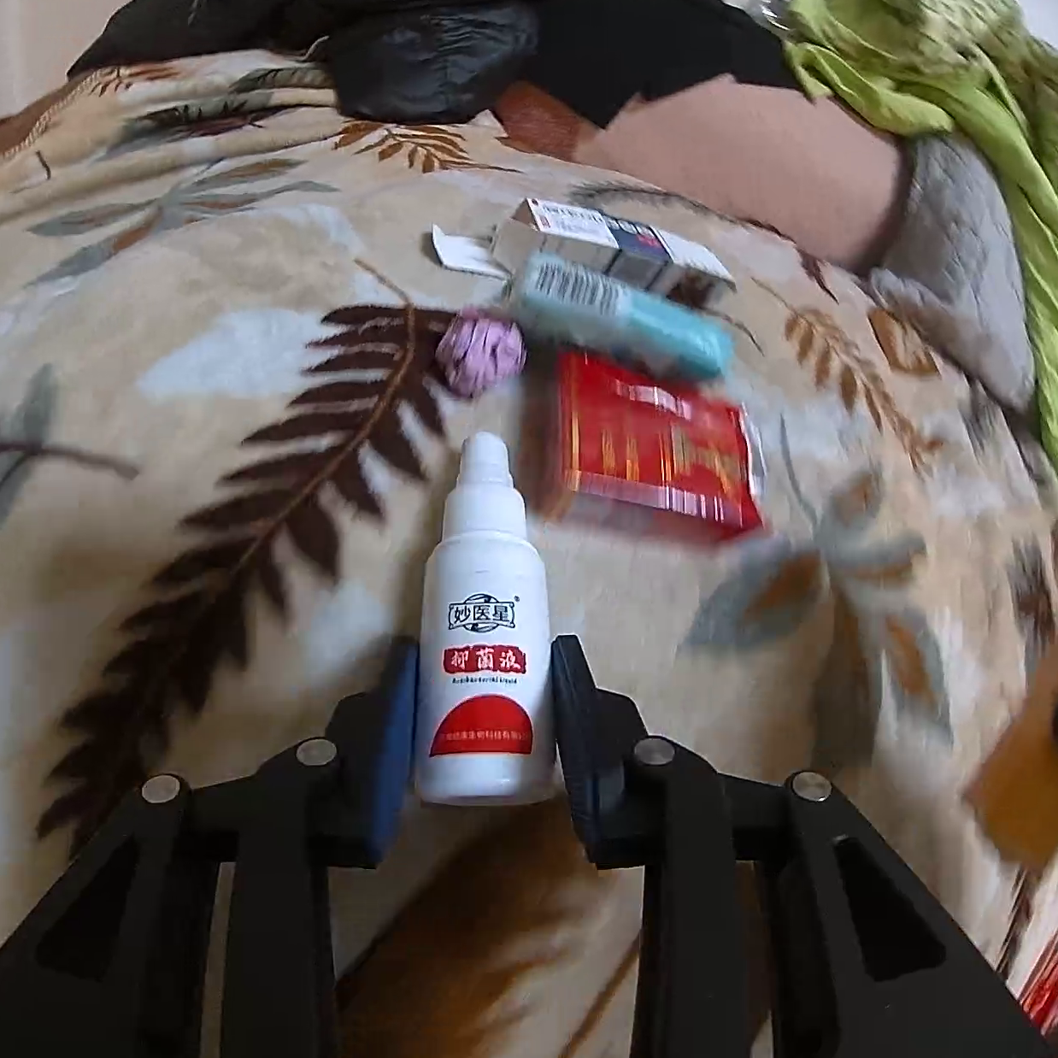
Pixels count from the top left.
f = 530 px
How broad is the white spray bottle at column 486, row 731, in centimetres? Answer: 2.8 cm.
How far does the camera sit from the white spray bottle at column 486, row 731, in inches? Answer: 3.7 in.
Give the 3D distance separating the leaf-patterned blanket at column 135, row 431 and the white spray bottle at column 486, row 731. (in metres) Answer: 0.125 m.
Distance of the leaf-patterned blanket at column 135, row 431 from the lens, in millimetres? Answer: 127 mm.
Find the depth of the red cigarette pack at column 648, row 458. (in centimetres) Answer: 15.7 cm.
